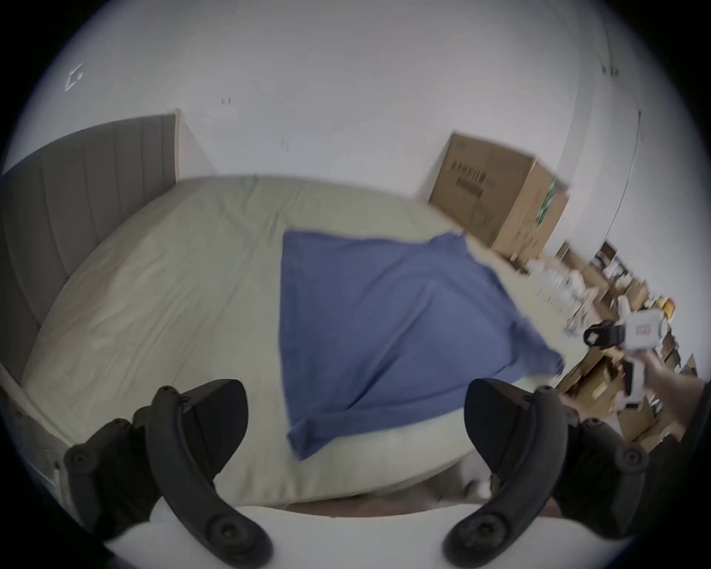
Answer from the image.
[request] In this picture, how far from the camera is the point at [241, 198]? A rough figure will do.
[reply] approx. 0.60 m
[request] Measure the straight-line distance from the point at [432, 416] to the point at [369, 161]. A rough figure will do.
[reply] approx. 1.16 m
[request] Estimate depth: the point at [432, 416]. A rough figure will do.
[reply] approx. 0.23 m
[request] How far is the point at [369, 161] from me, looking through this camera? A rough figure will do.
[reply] approx. 1.02 m
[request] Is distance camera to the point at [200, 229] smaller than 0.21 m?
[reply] no
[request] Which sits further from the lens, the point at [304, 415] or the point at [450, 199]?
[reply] the point at [450, 199]
